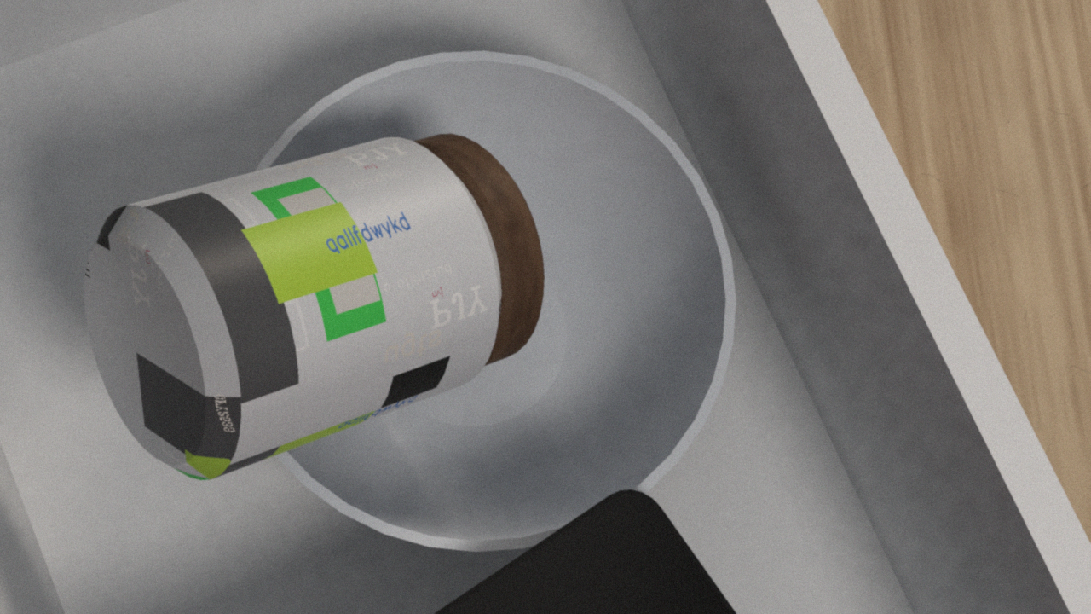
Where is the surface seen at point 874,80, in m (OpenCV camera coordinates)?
(0.109, -0.075, 0.592)

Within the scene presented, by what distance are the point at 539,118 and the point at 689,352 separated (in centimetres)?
8.5

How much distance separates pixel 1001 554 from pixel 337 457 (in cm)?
18.9

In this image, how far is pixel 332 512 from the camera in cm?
53.8

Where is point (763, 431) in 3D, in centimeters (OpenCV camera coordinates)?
(6.8, 3.9, 55.6)

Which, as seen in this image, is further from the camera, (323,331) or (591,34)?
(591,34)

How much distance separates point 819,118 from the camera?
0.461 m

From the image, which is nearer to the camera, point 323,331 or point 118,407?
point 323,331

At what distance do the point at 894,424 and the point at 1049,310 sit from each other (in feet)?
0.356

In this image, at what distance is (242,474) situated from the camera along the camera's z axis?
0.539 metres

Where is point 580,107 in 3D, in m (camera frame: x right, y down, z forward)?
(0.010, -0.060, 0.531)

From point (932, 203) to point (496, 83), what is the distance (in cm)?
15.4

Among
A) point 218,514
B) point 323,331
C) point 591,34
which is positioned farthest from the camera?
point 591,34

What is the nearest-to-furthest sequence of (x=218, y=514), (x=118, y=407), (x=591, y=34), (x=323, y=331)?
(x=323, y=331) → (x=118, y=407) → (x=218, y=514) → (x=591, y=34)

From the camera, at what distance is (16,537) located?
0.491 meters

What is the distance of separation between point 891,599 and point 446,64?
8.34 inches

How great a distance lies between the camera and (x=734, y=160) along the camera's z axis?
1.773ft

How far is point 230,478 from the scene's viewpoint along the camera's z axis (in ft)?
1.765

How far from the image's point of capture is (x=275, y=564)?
0.533m

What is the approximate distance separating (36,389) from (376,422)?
0.341ft

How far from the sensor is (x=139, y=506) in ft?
1.750

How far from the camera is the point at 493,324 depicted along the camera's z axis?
468mm

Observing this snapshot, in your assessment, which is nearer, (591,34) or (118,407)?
(118,407)
